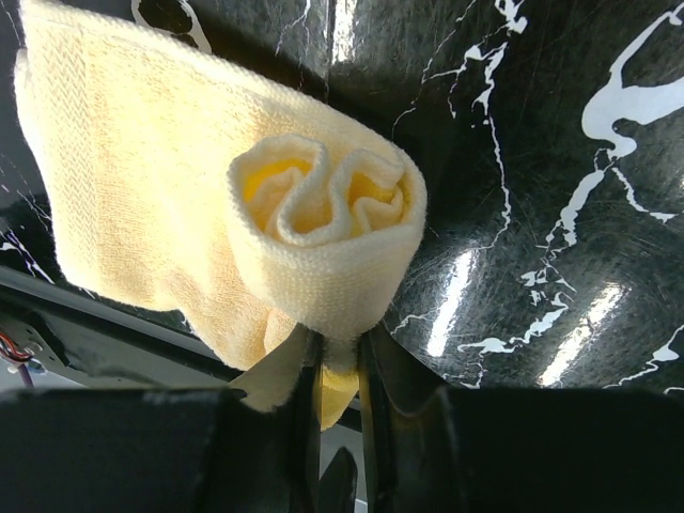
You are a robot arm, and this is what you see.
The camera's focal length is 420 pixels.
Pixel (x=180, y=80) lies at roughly 12.0 cm from the camera.
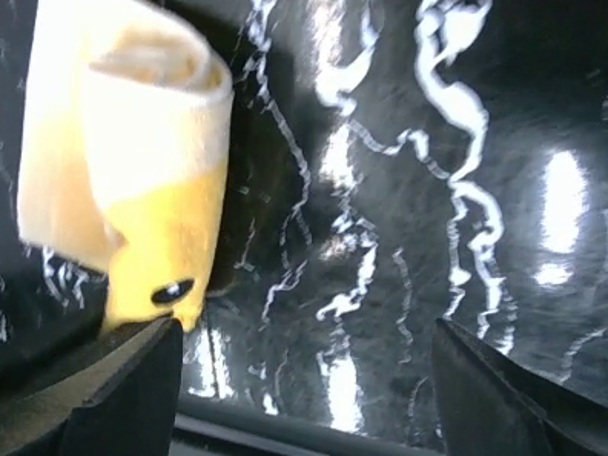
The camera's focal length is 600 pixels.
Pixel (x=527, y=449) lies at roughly 8.2 cm from the camera.
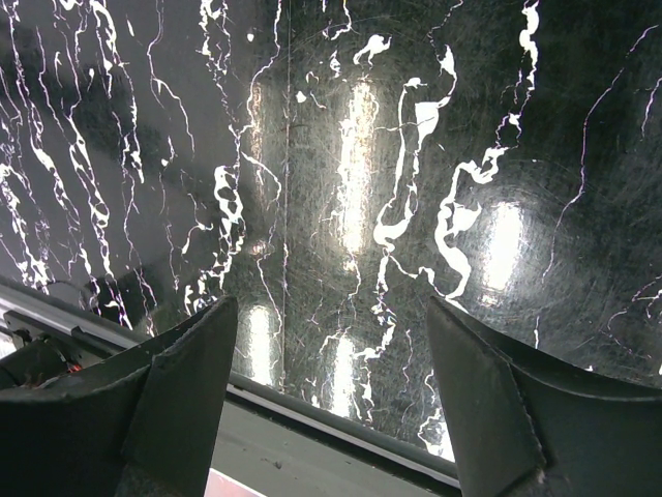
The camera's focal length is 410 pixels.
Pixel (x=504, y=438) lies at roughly 8.2 cm from the camera.
